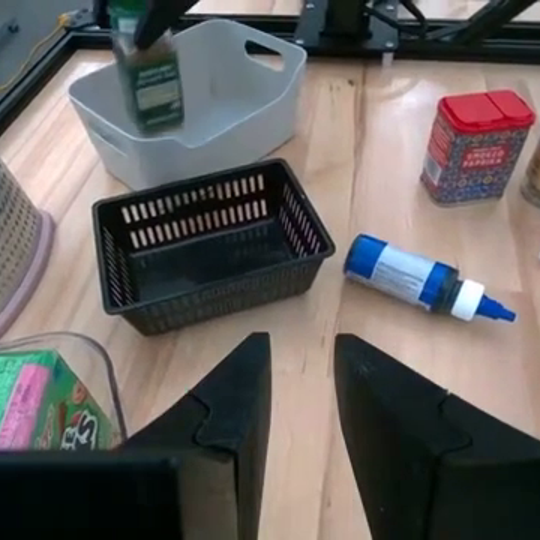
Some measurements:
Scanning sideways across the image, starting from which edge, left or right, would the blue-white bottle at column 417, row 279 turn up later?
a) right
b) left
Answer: b
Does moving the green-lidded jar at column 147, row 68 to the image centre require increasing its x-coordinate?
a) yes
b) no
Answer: a
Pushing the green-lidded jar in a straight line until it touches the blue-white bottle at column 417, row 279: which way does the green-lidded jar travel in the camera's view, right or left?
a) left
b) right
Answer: b
